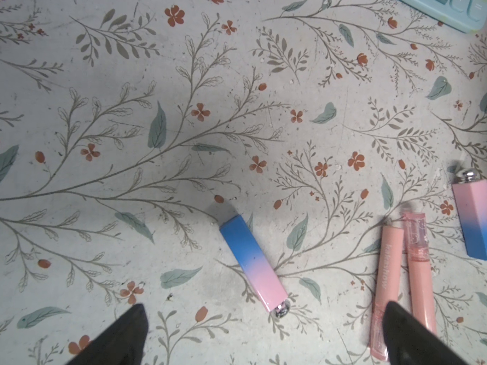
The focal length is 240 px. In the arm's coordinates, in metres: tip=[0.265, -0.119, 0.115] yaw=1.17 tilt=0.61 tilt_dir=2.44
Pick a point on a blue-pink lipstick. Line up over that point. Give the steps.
Blue-pink lipstick: at (253, 264)
Spot straight below the gripper: (240, 267)
Gap right in the image ≈ 0.009 m
Gap up in the image ≈ 0.002 m
Image right, in the arm's axes = (cos(yaw), sin(yaw)) = (cos(1.17), sin(1.17)) = (0.390, 0.921)
Image up, in the arm's axes = (-sin(yaw), cos(yaw)) = (-0.921, 0.390)
Move = gap right × image right + gap up × image up = 0.009 × (0.390, 0.921) + 0.002 × (-0.921, 0.390) = (0.002, 0.009) m
Target = tip + move = (0.265, -0.119) + (0.002, 0.009) = (0.267, -0.110) m
Length of the move = √(0.002² + 0.009²) = 0.009 m
Lined up before moving (within 0.02 m)? 0.009 < 0.02, so yes
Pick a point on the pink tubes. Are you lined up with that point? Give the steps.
Pink tubes: at (389, 272)
Spot straight below the gripper: (240, 267)
Gap right in the image ≈ 0.126 m
Gap up in the image ≈ -0.011 m
Image right, in the arm's axes = (cos(yaw), sin(yaw)) = (cos(1.17), sin(1.17)) = (0.390, 0.921)
Image up, in the arm's axes = (-sin(yaw), cos(yaw)) = (-0.921, 0.390)
Move = gap right × image right + gap up × image up = 0.126 × (0.390, 0.921) + (-0.011) × (-0.921, 0.390) = (0.059, 0.112) m
Target = tip + move = (0.265, -0.119) + (0.059, 0.112) = (0.324, -0.007) m
Length of the move = √(0.059² + 0.112²) = 0.127 m
Lined up (within 0.02 m)? 0.127 ≥ 0.02, so no
